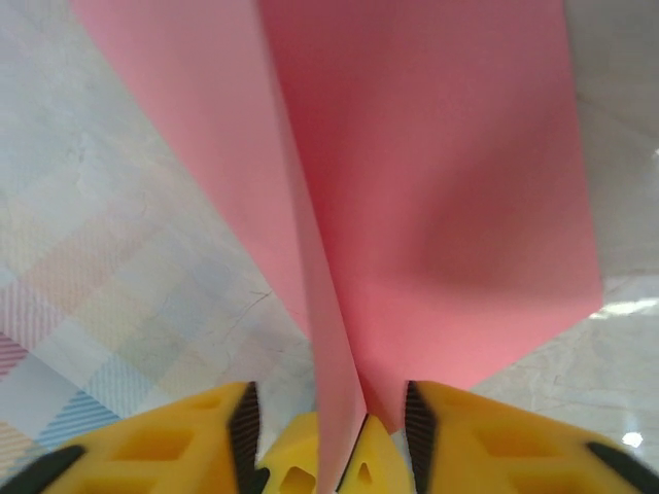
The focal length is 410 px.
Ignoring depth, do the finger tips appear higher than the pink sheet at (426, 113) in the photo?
no
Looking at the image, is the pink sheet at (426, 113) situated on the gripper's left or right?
right
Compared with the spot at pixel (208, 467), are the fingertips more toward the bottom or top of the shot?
top
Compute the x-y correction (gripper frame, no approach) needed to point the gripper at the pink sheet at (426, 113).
right 1.8 centimeters, then up 6.2 centimeters
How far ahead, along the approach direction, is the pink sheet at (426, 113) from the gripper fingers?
1.2 centimeters
